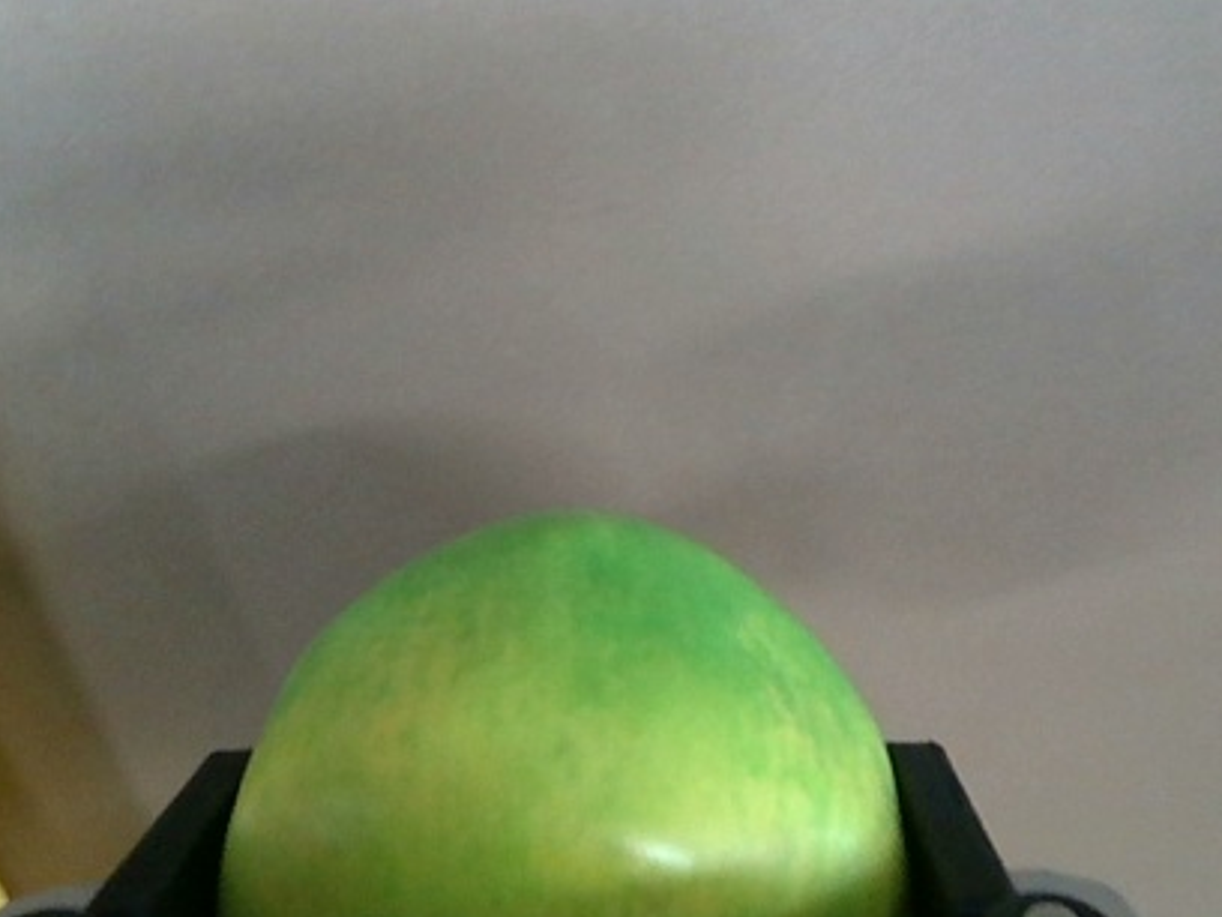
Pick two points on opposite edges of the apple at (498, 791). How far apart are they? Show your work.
Actual span: about 7.1 cm
Opposite edges: (241, 791), (894, 791)
Apparent span = 894 - 241 = 653 px
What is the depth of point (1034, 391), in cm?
24.8
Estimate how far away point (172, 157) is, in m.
0.221
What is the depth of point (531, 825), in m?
0.109
